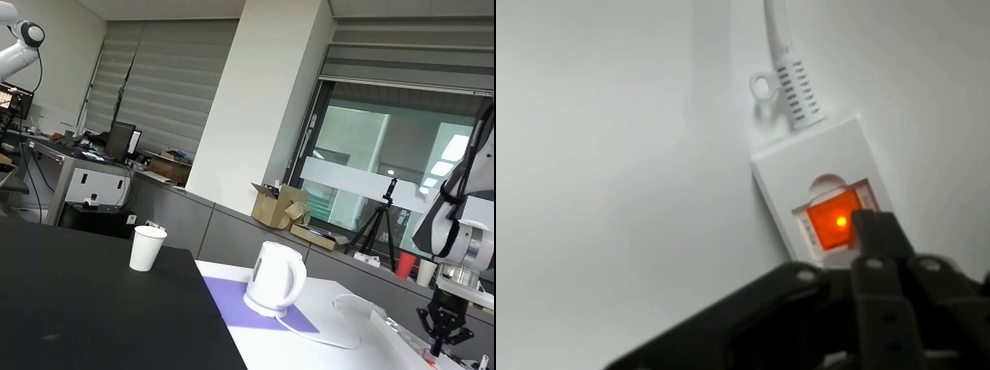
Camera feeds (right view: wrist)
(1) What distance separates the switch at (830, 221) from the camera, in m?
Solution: 0.195 m.
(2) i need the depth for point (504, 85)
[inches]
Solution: I'd estimate 9.2 in.
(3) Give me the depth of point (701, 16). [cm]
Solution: Looks like 22.5 cm.
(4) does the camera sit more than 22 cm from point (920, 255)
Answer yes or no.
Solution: No
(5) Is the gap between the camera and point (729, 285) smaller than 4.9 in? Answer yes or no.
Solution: No
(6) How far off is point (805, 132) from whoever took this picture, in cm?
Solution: Roughly 19.2 cm from the viewpoint.
